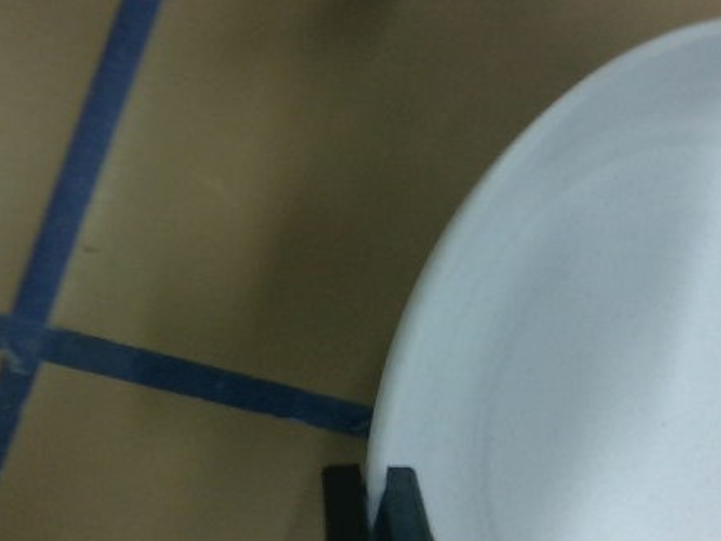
am i right that the surface at column 276, row 468 is further from camera than the surface at column 506, row 495
Return a boolean.
True

Find the depth of the surface at column 554, row 254.
7.4 in

Where along the depth axis is the surface at column 361, row 114, counting from the camera?
8.7 in

Estimate depth: the surface at column 519, row 22.
9.2 in

what is distance of the surface at column 553, row 386 to the camera
7.8 in

How much distance separates the camera from the surface at column 287, row 291?
8.8 in

